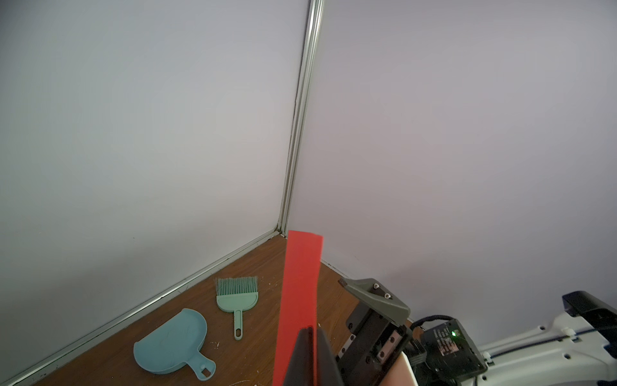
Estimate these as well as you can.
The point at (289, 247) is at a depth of 10.5 centimetres.
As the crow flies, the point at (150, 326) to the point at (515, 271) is 93.2 centimetres.
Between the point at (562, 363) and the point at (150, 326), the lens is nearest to the point at (562, 363).
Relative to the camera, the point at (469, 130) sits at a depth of 51.8 centimetres.
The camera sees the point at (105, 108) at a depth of 37.1 centimetres.
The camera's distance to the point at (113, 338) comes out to 50.5 centimetres.
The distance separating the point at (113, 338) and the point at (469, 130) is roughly 95.9 centimetres.
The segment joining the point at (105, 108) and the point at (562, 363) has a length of 73.4 centimetres.
